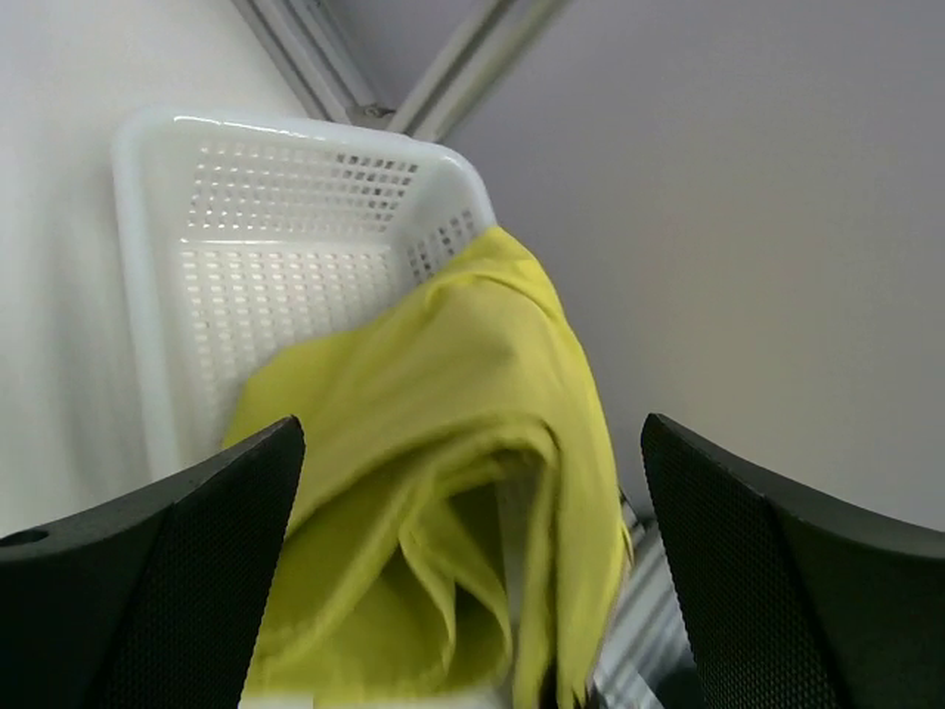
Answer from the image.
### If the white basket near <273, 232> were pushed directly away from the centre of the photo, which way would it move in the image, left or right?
left

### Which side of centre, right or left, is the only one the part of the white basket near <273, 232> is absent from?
right

